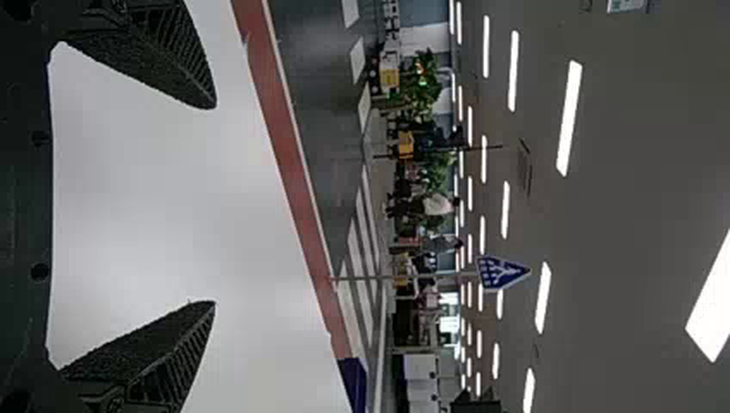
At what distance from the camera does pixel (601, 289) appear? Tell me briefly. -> In this image, the depth of pixel (601, 289) is roughly 368 cm.
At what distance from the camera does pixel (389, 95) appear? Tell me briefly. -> In this image, the depth of pixel (389, 95) is roughly 872 cm.
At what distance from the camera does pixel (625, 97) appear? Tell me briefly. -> In this image, the depth of pixel (625, 97) is roughly 302 cm.
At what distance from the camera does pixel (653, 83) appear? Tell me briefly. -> In this image, the depth of pixel (653, 83) is roughly 267 cm.
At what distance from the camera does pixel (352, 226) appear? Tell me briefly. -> In this image, the depth of pixel (352, 226) is roughly 530 cm.
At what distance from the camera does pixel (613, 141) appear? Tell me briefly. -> In this image, the depth of pixel (613, 141) is roughly 326 cm.
